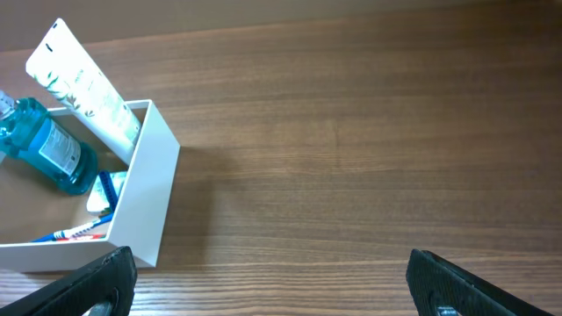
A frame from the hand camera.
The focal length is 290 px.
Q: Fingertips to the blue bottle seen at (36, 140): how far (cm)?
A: 37.9 cm
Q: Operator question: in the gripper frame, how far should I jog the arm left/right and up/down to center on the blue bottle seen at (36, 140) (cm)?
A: 29.0 cm to the left and 5.1 cm down
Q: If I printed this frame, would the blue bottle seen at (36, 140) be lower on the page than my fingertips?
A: no
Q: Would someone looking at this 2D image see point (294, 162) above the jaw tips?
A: yes
